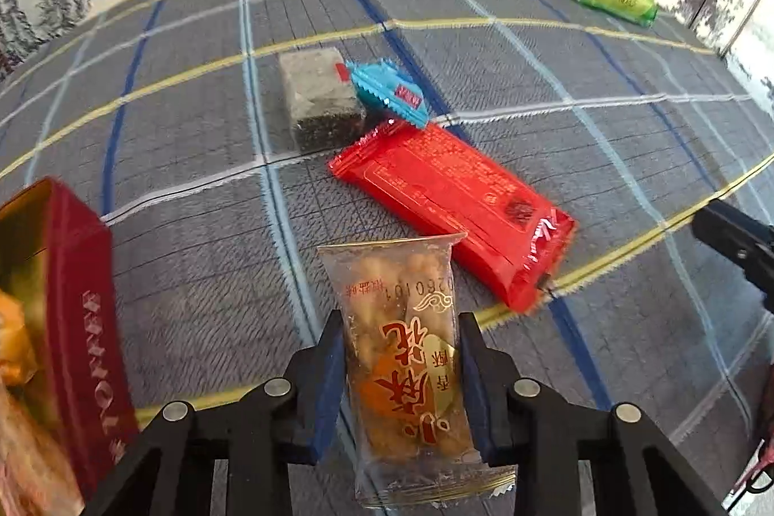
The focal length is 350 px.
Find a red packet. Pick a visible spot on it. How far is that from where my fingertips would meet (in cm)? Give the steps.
Where the fingertips would meet: pixel (402, 324), depth: about 13.1 cm
Red packet: pixel (451, 200), depth: about 15.4 cm
Ahead = object depth - fingertip depth = 15.4 - 13.1 = 2.3 cm
Right of the fingertips: about 2.2 cm
Down from the fingertips: about -5.0 cm
Total distance = sqrt(ahead^2 + right^2 + down^2) = sqrt(2.3^2 + 2.2^2 + (-5.0)^2) = 5.9 cm
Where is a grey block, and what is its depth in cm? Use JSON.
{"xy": [318, 103], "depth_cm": 15.7}
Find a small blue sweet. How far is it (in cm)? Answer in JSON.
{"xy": [389, 92], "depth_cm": 15.7}
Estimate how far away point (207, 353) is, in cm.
12.5
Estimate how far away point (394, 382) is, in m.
0.102
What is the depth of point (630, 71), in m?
0.262
